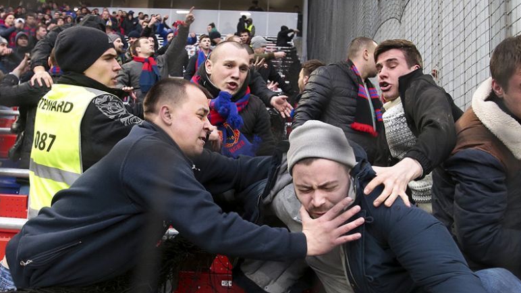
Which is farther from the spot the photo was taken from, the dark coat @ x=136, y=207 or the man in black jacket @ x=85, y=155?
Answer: the man in black jacket
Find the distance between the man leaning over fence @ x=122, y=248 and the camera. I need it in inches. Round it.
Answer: 88 inches
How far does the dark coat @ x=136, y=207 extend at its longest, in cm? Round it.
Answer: 84 centimetres
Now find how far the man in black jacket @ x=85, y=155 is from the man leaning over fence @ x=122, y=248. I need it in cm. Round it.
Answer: 52 centimetres
